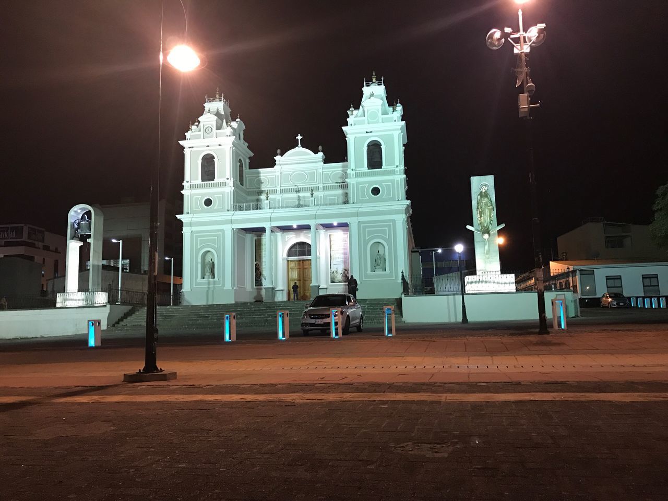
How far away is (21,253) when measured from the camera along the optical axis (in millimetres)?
67500

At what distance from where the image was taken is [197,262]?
38.9m

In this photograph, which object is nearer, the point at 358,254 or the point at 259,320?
the point at 259,320

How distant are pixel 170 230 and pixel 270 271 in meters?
37.4

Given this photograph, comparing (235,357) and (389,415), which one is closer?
(389,415)

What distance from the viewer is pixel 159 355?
1448cm

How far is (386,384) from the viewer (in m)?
7.97

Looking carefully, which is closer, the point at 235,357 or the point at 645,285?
the point at 235,357

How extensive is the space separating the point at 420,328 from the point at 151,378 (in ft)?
50.3

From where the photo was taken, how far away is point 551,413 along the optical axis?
5602 millimetres

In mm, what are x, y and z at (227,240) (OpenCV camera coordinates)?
(-7577, -689, 38531)

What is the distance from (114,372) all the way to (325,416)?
22.5 feet

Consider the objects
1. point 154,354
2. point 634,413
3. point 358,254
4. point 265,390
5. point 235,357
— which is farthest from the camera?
point 358,254

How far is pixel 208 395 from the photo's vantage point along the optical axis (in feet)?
24.5

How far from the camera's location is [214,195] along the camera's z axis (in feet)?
130

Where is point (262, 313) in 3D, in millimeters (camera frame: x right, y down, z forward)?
(-4206, 3717, 31656)

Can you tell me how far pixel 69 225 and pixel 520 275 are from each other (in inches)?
1137

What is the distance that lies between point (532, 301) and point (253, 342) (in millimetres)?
16175

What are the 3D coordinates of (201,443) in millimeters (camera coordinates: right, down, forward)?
(-1171, 1707, 4781)

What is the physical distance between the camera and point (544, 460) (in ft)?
13.1

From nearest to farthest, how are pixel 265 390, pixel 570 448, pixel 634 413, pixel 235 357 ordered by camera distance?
pixel 570 448
pixel 634 413
pixel 265 390
pixel 235 357

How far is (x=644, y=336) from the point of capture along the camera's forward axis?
1431 cm

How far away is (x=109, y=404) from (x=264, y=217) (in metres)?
31.6
